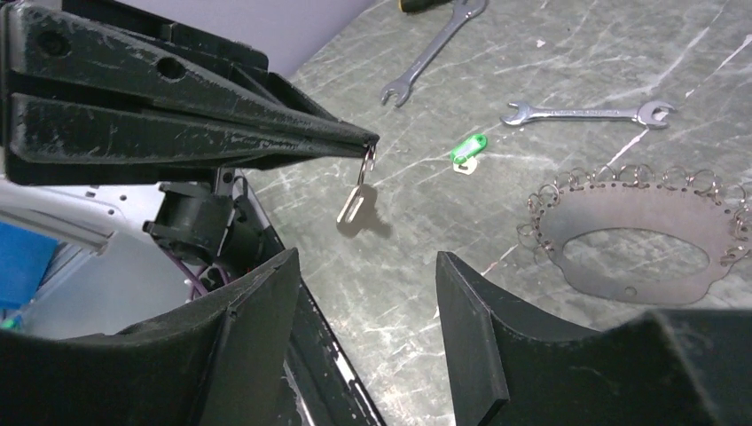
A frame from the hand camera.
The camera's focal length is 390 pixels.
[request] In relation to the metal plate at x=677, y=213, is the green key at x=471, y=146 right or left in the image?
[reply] left
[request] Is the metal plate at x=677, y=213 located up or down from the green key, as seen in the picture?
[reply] down
